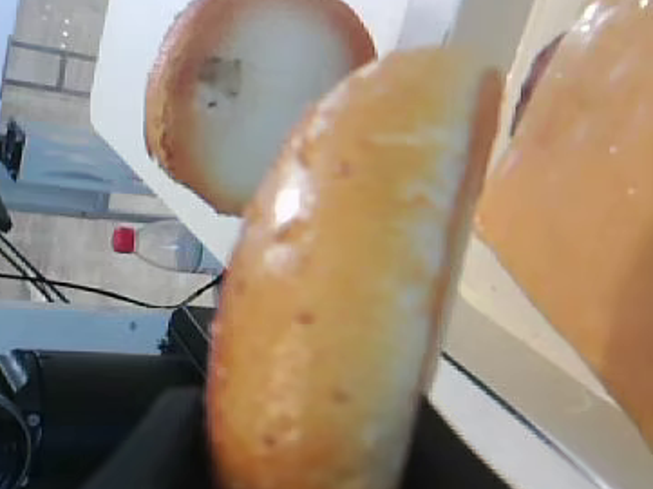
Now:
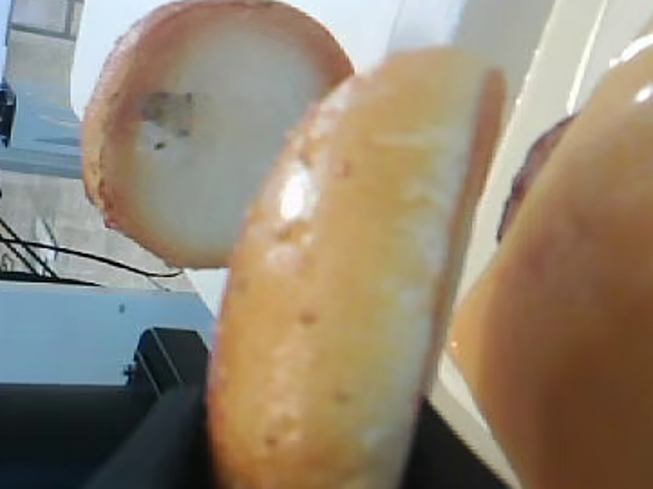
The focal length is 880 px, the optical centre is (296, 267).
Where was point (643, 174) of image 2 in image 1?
[622, 54]
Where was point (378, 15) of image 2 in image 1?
[390, 3]
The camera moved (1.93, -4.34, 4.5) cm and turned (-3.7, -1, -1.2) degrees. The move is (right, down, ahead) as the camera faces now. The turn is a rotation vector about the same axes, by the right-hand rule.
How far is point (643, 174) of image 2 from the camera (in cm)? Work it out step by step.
In image 1: (622, 54)
Lens distortion: small
Corrected for the turn = (622, 54) rotated by (3.7, 1, 1.2) degrees = (651, -2)
Parallax in y = -2 − 174 = -176 px
Pixels from centre = -2 − 267 = -269 px
Depth = (focal length × move down − pixels from centre × move ahead) ÷ parallax = (880 × (-4.34) − (-269) × 4.5) ÷ (-176) = (-3819.2 − (-1210.5)) ÷ (-176) = -2608.7 ÷ (-176) = 14.8 cm
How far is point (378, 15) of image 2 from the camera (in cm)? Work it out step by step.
In image 1: (390, 3)
Lens distortion: small
Corrected for the turn = (390, 3) rotated by (3.7, 1, 1.2) degrees = (414, -59)
Parallax in y = -59 − 15 = -74 px
Pixels from centre = -59 − 267 = -326 px
Depth = (focal length × move down − pixels from centre × move ahead) ÷ parallax = (880 × (-4.34) − (-326) × 4.5) ÷ (-74) = (-3819.2 − (-1467)) ÷ (-74) = -2352.2 ÷ (-74) = 31.8 cm
